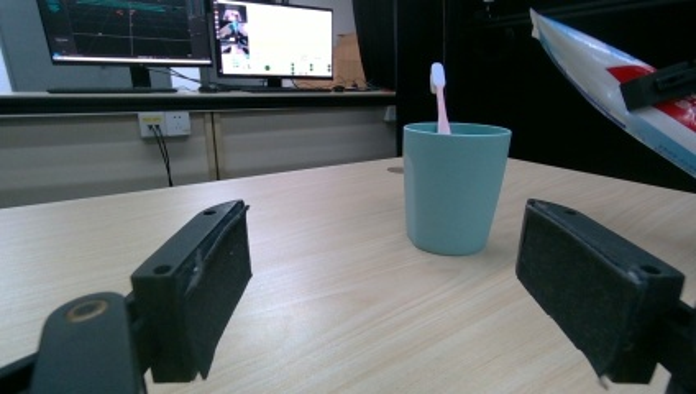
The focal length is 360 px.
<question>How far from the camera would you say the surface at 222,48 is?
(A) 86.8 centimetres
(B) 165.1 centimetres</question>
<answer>(B)</answer>
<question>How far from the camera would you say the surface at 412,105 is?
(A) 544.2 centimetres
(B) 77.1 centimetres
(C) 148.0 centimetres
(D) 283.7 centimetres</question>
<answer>(C)</answer>
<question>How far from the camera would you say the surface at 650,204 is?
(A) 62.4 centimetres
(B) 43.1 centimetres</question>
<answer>(B)</answer>
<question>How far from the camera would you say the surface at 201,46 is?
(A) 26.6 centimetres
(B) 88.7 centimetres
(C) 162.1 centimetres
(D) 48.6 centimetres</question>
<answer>(C)</answer>
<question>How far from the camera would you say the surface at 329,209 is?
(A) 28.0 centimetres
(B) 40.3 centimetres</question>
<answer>(B)</answer>
